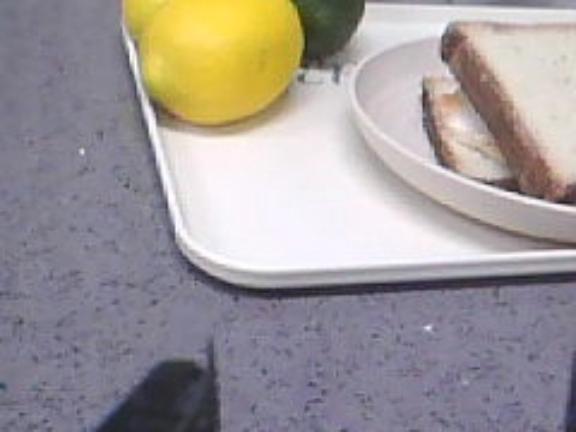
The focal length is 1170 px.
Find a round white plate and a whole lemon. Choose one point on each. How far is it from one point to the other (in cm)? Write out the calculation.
Round white plate: at (387, 82), depth ≈ 59.6 cm
Whole lemon: at (222, 51), depth ≈ 51.2 cm
Offset across the image ≈ 7.3 cm
Depth offset = 59.6 - 51.2 = 8.4 cm
Total distance = sqrt(offset across the image^2 + depth offset^2) = sqrt(7.3^2 + 8.4^2) = 11.1 cm
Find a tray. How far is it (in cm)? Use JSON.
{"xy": [279, 198], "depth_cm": 49.4}
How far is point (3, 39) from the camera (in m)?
0.599
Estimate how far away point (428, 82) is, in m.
0.569
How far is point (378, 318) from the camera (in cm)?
43.1
